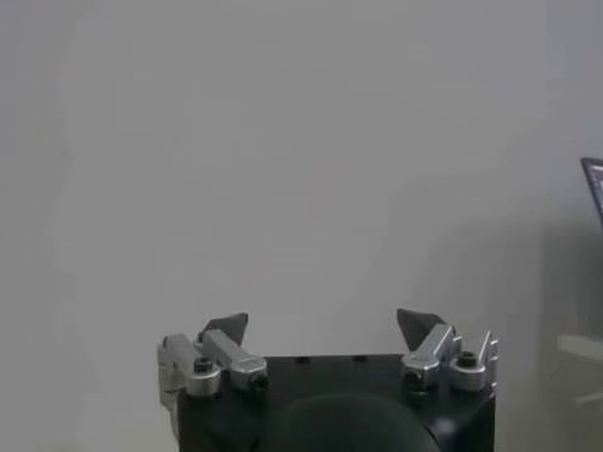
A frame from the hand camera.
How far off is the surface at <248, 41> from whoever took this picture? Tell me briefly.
From where the picture was taken, the surface at <248, 41> is about 57.1 cm away.
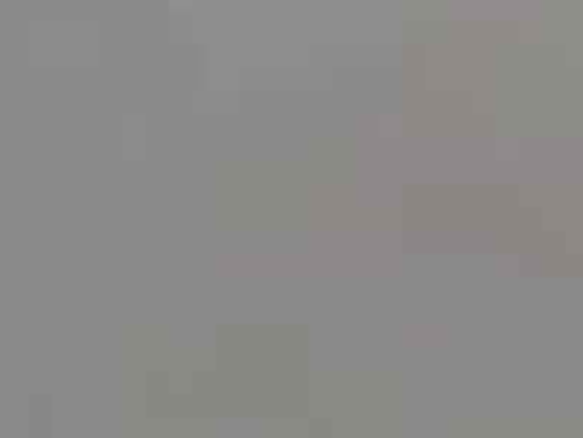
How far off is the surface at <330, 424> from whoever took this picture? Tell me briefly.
From where the picture was taken, the surface at <330, 424> is about 65.8 cm away.
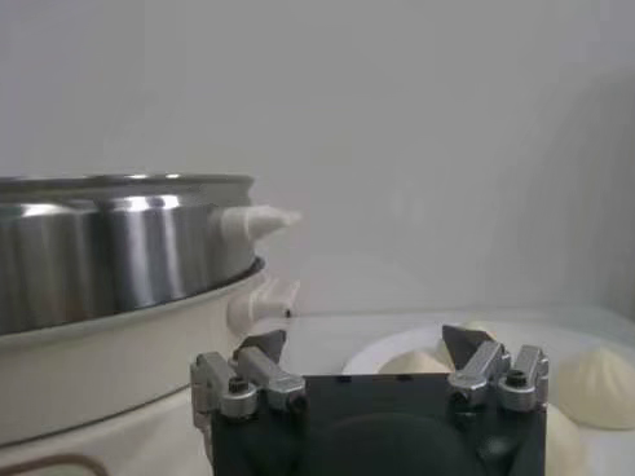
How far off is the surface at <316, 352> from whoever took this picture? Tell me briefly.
From where the picture was taken, the surface at <316, 352> is about 55.7 cm away.
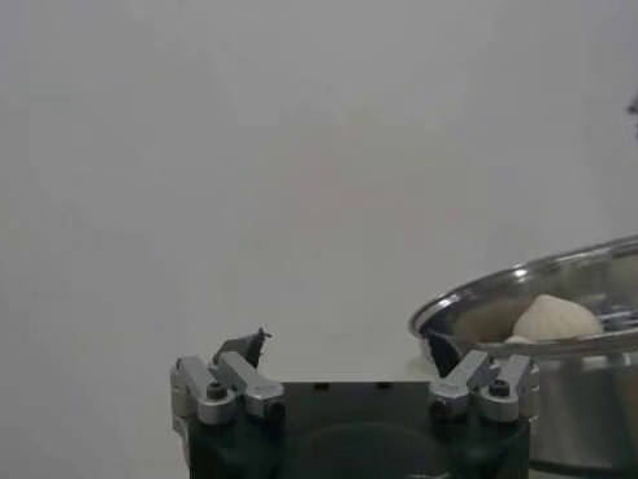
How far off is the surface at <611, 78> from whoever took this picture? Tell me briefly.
From where the picture was taken, the surface at <611, 78> is about 71.3 cm away.
